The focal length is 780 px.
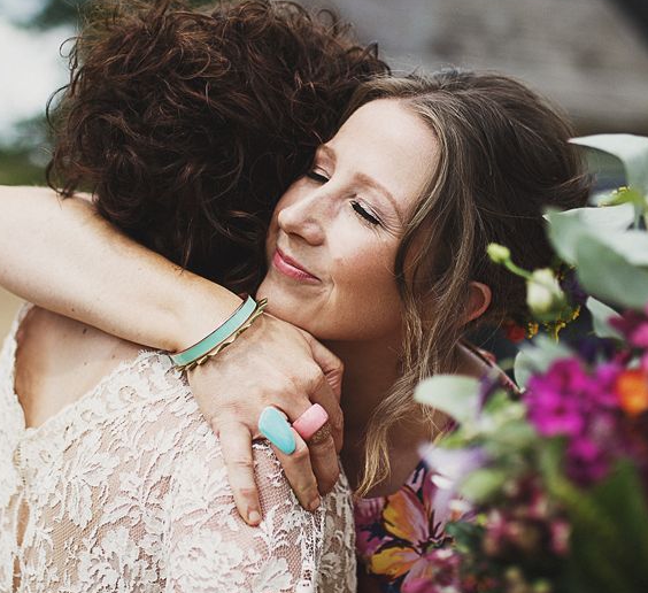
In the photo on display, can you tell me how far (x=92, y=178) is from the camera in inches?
78.2

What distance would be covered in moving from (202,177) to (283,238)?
336 millimetres

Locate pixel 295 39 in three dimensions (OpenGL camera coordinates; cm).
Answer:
(-8, 72, -216)

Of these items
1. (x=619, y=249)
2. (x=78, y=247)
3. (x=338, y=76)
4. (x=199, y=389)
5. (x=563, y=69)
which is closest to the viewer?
(x=619, y=249)

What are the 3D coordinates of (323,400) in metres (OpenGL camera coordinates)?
(0.00, -0.21, -1.59)

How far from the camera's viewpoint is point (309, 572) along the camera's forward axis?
133cm

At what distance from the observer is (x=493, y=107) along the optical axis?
2.06m

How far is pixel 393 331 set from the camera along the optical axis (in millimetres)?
2097

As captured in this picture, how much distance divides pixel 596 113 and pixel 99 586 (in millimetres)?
17378

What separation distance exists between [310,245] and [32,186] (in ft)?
2.83

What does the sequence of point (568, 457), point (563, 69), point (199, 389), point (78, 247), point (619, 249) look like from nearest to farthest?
point (568, 457) < point (619, 249) < point (199, 389) < point (78, 247) < point (563, 69)

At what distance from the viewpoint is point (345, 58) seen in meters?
2.32

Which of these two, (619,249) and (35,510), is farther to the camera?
(35,510)

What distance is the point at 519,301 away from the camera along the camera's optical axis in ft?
7.25

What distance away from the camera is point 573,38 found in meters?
20.2

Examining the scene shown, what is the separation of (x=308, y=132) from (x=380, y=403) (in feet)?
2.51

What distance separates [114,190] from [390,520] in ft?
3.62

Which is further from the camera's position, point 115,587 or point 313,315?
point 313,315

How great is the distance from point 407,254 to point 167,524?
0.86 metres

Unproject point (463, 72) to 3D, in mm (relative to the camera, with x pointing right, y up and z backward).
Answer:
(397, 637, -2214)

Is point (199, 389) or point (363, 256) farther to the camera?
point (363, 256)

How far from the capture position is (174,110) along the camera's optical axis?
1.95 m

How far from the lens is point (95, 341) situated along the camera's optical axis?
173 centimetres
